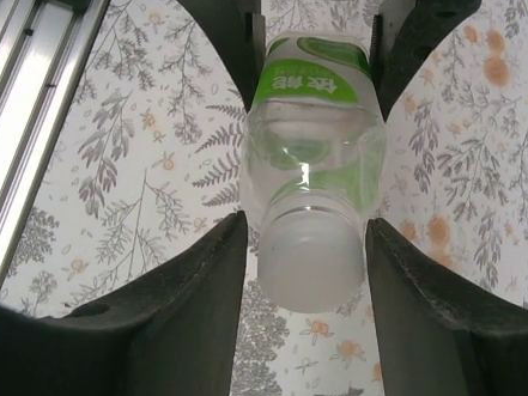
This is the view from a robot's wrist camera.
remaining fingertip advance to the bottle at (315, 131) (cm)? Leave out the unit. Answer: 3.9
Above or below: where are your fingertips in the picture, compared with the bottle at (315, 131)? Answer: below
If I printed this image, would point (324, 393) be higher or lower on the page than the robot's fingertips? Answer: lower
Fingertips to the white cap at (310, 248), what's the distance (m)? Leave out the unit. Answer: 0.017
